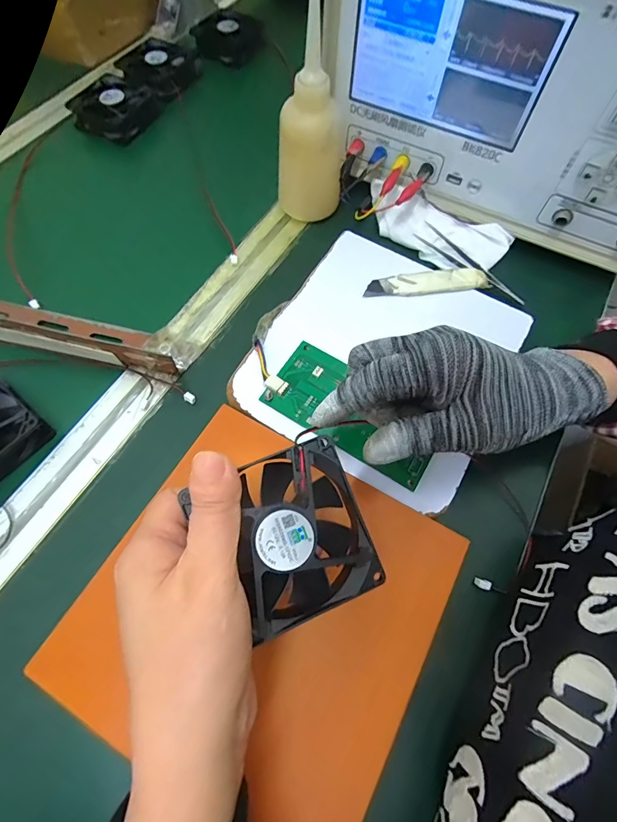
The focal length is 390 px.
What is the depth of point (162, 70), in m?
0.496
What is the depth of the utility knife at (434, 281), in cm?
35.7
